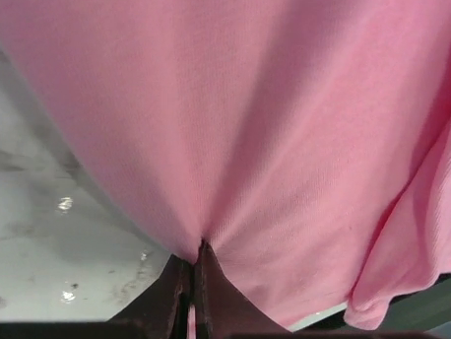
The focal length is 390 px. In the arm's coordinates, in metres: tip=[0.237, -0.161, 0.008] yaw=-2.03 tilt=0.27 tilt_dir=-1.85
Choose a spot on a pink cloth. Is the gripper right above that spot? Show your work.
Pink cloth: pixel (305, 117)
Spot straight below the gripper: (190, 246)
Offset right in the picture ≈ 0.035 m
Offset up in the picture ≈ 0.056 m
Picture right, in the arm's axes = (cos(yaw), sin(yaw)) = (cos(-2.03), sin(-2.03)) = (-0.443, -0.896)
Picture up, in the arm's axes = (-sin(yaw), cos(yaw)) = (0.896, -0.443)
Move = offset right * picture right + offset up * picture up = 0.035 * (-0.443, -0.896) + 0.056 * (0.896, -0.443) = (0.035, -0.056) m
New position = tip + move = (0.237, -0.161) + (0.035, -0.056) = (0.272, -0.217) m
Distance to move = sqrt(0.035^2 + (-0.056)^2) = 0.066 m
Lined up (within 0.02 m)? 0.066 >= 0.02, so no
